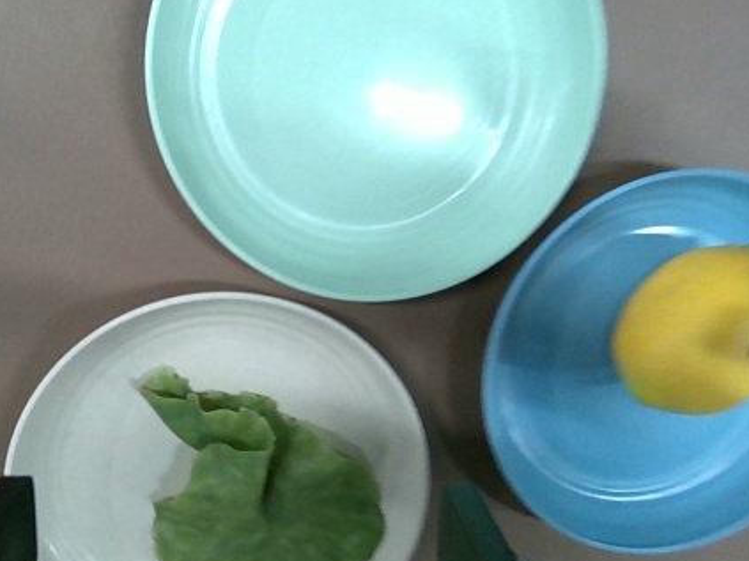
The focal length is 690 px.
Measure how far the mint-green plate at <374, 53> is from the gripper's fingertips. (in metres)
0.214 meters
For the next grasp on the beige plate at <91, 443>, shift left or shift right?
left
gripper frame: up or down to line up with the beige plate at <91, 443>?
down
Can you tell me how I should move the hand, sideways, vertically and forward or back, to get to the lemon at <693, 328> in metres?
right by 0.173 meters, up by 0.024 meters, forward by 0.109 meters
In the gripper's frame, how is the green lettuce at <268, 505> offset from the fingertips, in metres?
right by 0.003 meters, down by 0.073 meters, forward by 0.162 meters
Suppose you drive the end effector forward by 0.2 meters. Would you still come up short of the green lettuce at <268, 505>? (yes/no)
no
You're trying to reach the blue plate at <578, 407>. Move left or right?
right
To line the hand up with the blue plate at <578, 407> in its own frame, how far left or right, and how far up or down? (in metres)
right by 0.158 meters, down by 0.030 meters
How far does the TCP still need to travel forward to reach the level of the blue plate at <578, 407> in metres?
0.176 meters
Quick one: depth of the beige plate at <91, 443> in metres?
0.327 meters
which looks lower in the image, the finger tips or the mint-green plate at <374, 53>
the finger tips
